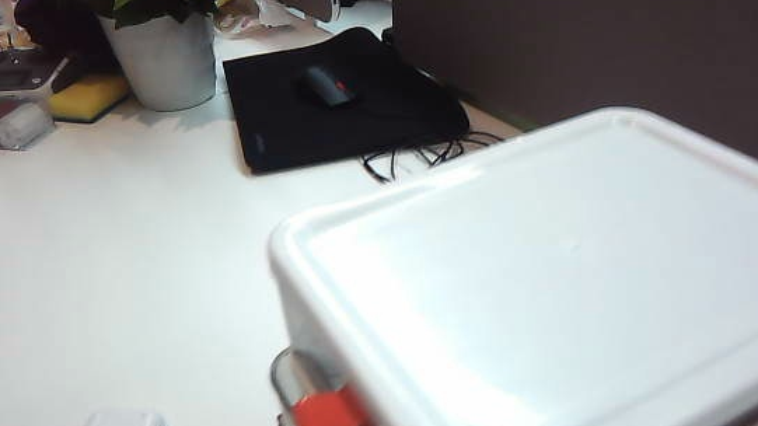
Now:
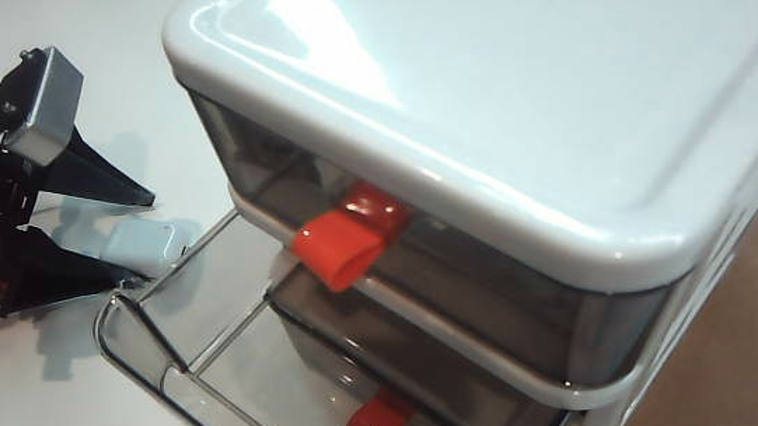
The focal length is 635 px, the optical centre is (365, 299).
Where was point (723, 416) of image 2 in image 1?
out of view
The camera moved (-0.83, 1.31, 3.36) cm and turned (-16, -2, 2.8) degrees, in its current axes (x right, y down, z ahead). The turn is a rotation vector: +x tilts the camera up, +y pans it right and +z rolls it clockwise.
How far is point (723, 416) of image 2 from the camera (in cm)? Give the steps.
Match in image 1: out of view, so can't triangulate
Depth by eye ≈ 24.4 cm
